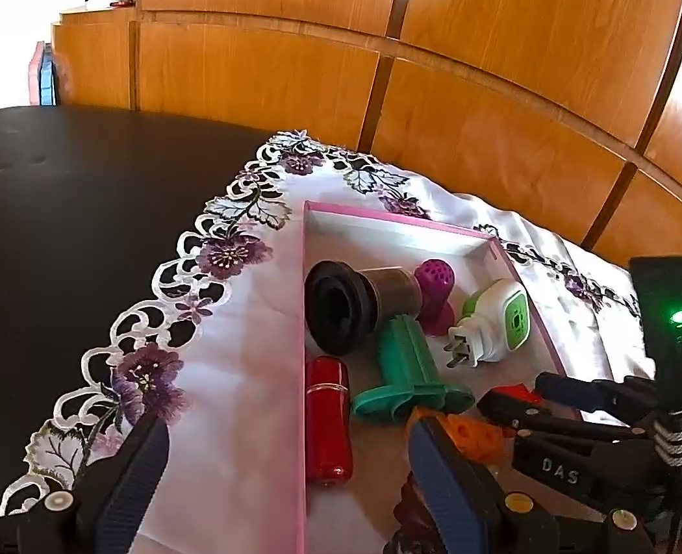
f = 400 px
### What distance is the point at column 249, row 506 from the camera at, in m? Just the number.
0.172

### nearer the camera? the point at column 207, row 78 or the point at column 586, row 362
point at column 586, row 362

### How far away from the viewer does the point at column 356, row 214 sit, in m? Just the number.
0.349

